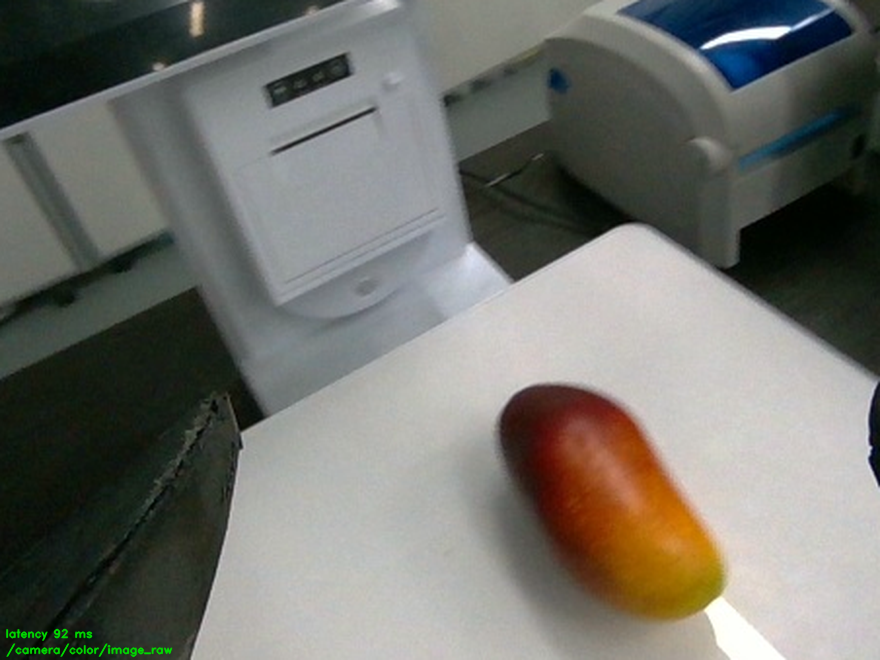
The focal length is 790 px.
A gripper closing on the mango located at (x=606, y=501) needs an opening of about 5.6 cm.
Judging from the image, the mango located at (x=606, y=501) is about 11.4 cm long.
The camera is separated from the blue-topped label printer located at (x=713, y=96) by 53.4 cm.
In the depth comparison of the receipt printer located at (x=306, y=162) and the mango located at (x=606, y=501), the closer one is the mango.
